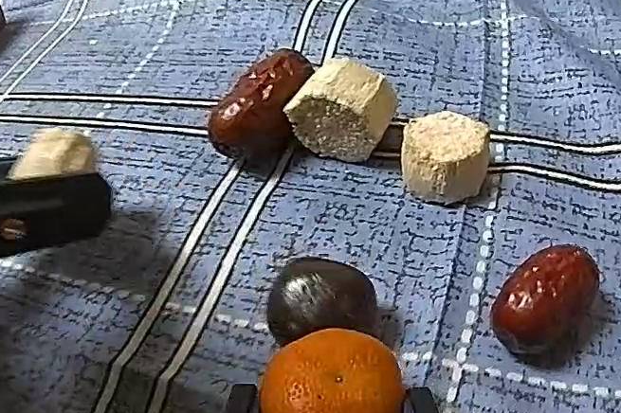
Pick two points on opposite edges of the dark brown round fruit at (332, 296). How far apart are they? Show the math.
Actual size ≈ 2.7 cm
Edge pixels: (265, 303), (377, 292)
Size in the image = √((377 - 265)² + (303 - 292)²) = 113 px
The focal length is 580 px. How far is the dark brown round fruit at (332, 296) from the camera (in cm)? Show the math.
Depth = focal length × actual size / size in the image = 580 × 2.7 / 113 = 13.9 cm
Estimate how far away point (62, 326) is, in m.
0.157
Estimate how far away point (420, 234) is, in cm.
16.5
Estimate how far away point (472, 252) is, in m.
0.159
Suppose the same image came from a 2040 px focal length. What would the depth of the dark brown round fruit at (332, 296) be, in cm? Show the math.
Depth = focal length × actual size / size in the image = 2040 × 2.7 / 113 = 48.7 cm
